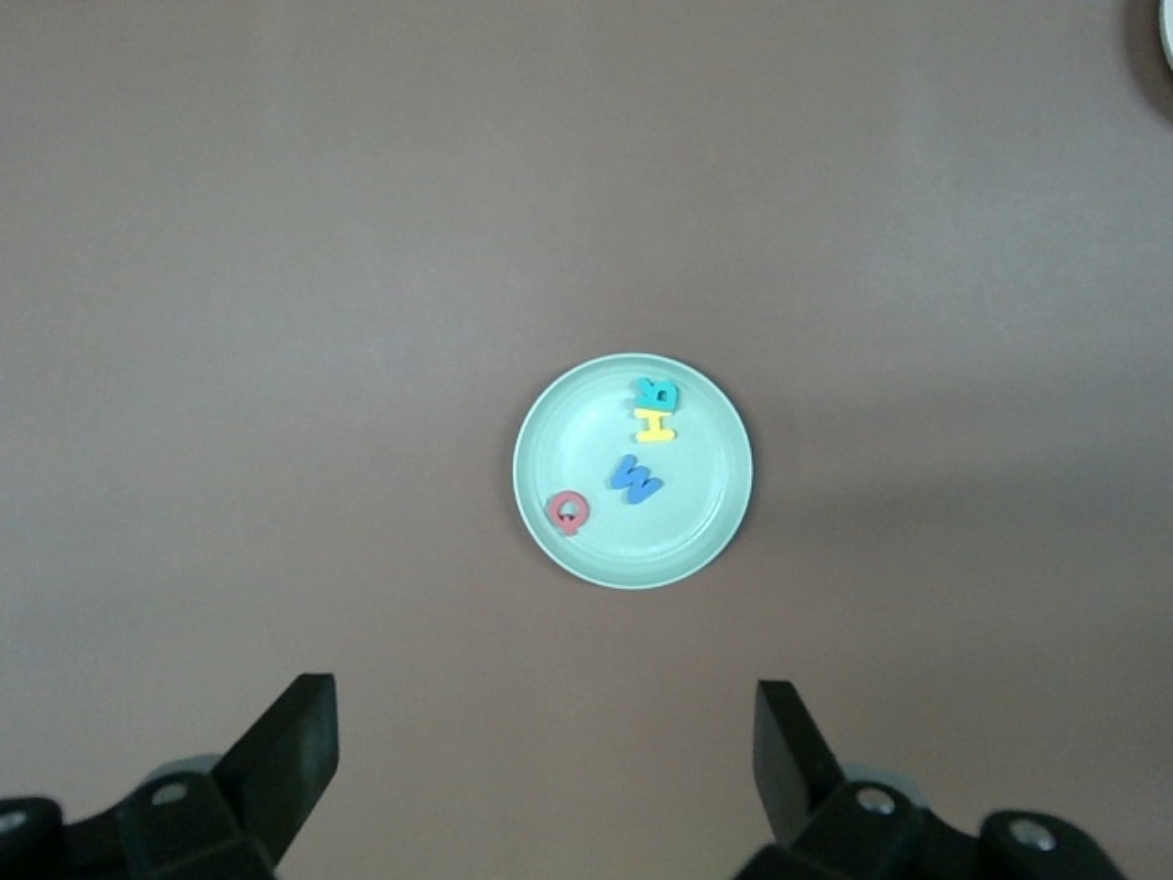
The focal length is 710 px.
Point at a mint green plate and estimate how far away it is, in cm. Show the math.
Position in the image: (646, 545)
Opposite edges: (514, 472), (750, 472)
Size in pixels = 750 - 514 = 236 px
Real size ≈ 19.8 cm
Distance from the camera = focal length × real size / size in pixels = 710 × 19.8 / 236 = 59.6 cm
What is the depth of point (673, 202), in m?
0.590
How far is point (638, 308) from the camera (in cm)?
60.2
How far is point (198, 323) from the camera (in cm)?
61.9
